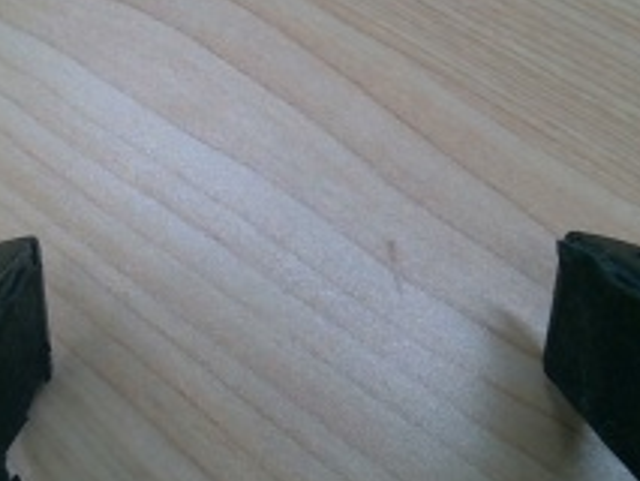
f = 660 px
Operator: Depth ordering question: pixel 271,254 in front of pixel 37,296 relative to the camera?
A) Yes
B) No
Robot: B)
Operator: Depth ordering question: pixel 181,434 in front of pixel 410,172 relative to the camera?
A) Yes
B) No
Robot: A)
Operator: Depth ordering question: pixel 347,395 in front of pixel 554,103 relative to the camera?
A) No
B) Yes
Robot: B)
